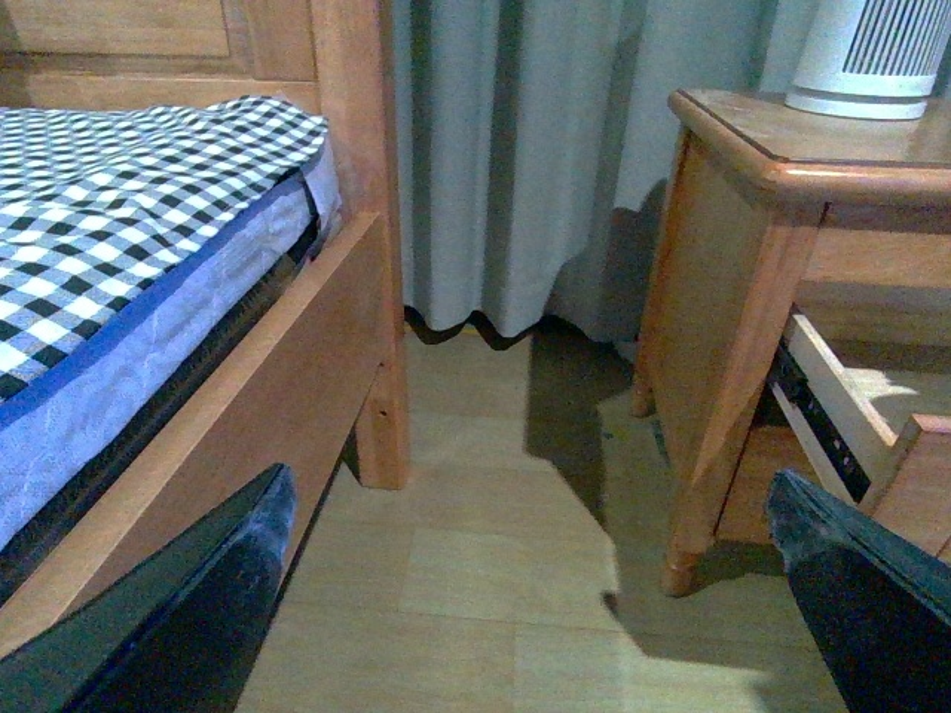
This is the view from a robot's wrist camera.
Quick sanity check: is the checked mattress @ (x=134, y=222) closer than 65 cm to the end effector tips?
Yes

